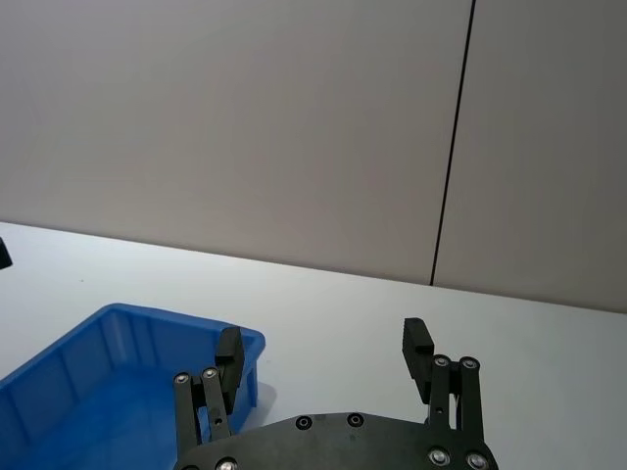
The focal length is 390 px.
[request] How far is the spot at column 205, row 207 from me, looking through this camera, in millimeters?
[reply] Depth: 637 mm.
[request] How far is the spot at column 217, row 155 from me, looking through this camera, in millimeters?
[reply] Depth: 595 mm.
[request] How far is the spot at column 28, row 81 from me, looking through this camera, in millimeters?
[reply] Depth: 630 mm.
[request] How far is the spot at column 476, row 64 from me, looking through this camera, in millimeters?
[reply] Depth: 452 mm.
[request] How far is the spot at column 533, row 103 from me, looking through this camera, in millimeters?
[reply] Depth: 448 mm.
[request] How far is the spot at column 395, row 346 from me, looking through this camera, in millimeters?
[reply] Depth: 453 mm.
